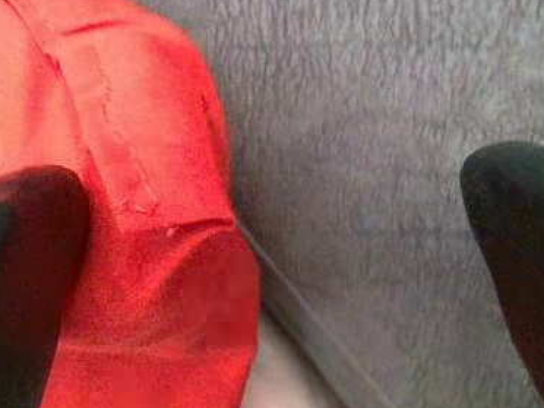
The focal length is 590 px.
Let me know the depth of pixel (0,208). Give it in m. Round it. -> ~0.07 m
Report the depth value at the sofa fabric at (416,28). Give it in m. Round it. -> ~0.13 m
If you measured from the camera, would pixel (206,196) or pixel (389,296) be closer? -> pixel (206,196)
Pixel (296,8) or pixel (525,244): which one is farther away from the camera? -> pixel (296,8)
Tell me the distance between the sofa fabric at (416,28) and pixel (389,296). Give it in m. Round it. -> ~0.06 m
